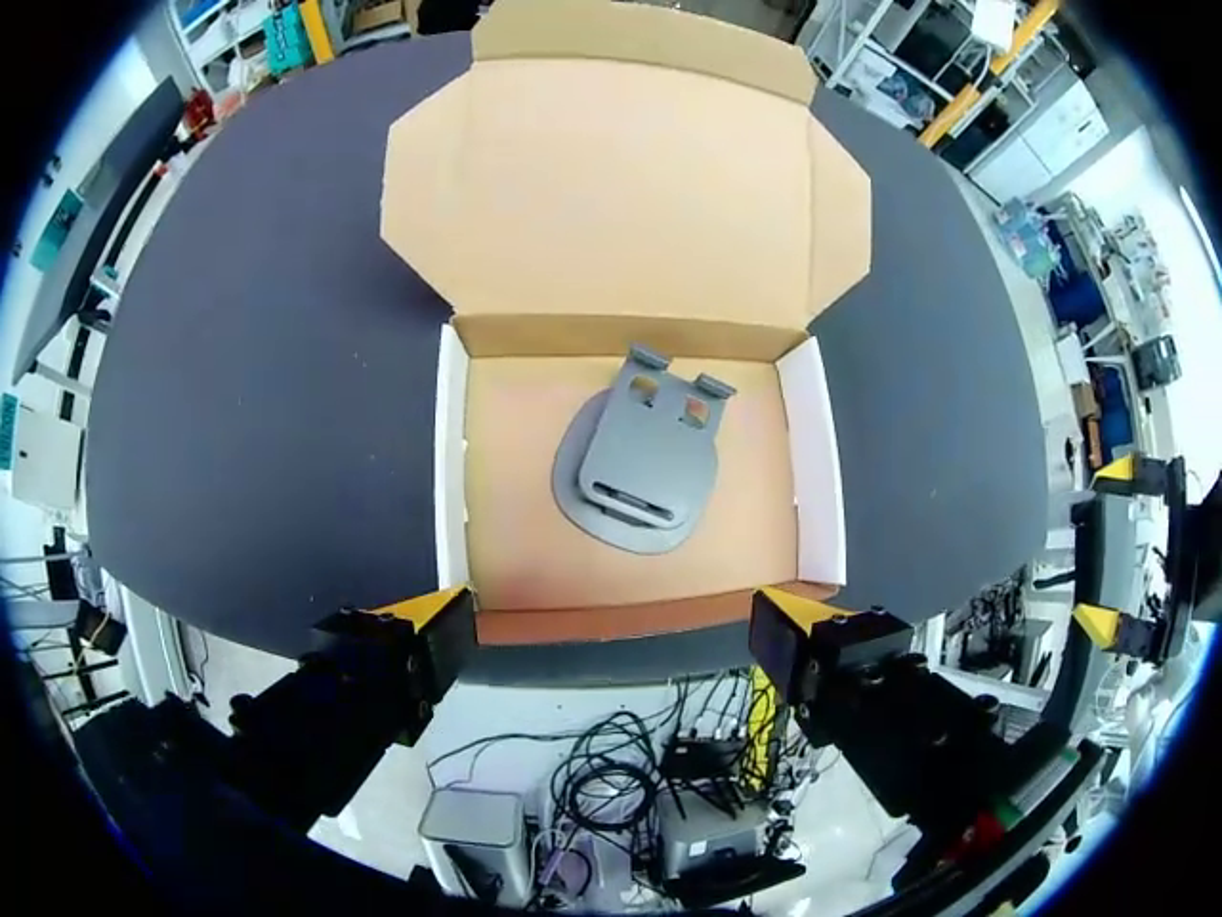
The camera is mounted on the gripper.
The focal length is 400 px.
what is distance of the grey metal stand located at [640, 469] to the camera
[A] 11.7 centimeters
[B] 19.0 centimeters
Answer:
B
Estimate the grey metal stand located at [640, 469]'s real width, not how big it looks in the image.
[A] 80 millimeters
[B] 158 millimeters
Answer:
A
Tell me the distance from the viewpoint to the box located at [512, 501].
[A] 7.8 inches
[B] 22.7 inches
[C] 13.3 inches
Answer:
A
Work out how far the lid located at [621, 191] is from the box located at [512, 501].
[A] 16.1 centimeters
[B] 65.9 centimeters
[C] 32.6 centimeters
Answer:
A
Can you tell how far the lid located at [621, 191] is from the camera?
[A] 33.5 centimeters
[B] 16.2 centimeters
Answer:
B
